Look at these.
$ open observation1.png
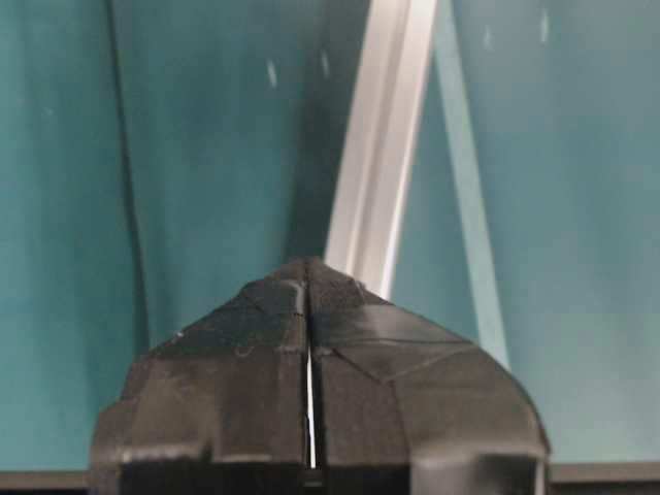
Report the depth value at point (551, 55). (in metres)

~0.333m

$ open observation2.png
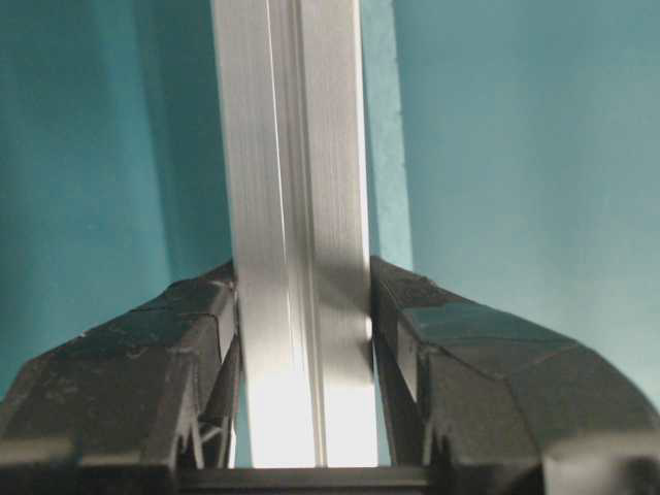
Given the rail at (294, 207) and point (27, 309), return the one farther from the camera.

Point (27, 309)

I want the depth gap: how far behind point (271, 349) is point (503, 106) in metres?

~0.088m

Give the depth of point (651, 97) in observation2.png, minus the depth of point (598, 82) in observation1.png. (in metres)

-0.101m

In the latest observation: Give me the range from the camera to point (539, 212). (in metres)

~0.236m

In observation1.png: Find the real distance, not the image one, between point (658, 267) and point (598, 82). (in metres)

~0.096m

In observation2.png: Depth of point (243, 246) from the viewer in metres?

~0.139m

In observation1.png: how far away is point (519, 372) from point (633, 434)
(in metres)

~0.061m

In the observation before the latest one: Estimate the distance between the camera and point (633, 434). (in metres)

~0.314m

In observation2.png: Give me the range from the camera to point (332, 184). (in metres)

~0.138m

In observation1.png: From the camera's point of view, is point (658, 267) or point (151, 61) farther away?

Point (151, 61)

